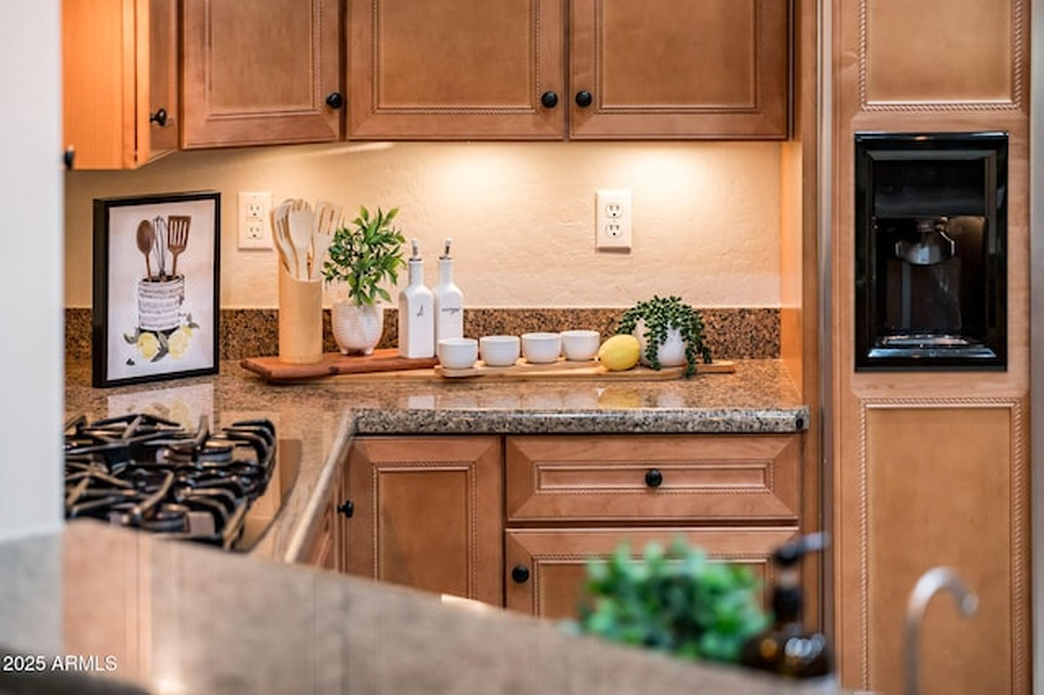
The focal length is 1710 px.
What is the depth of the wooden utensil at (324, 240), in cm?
365.0
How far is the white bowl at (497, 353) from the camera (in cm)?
362.9
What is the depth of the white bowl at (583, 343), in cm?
369.5
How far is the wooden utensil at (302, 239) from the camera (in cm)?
363.1
